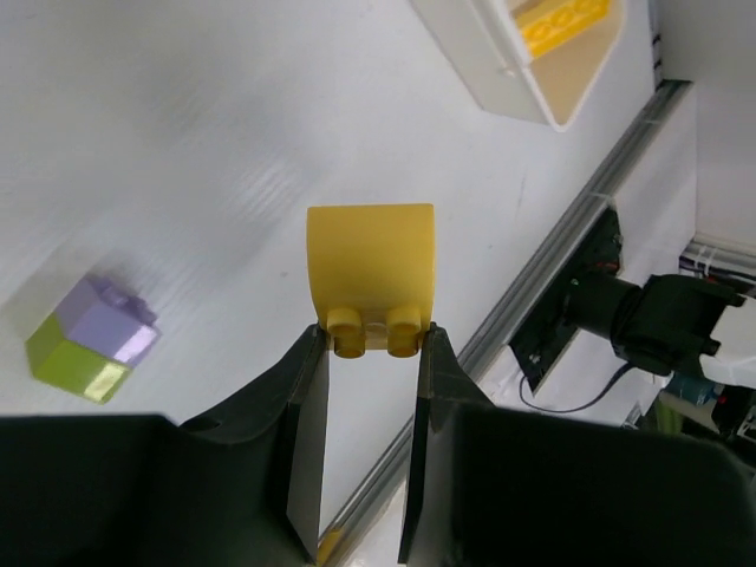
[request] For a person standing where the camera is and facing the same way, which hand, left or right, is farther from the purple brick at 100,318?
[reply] Right.
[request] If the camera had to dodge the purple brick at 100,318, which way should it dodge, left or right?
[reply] Right.
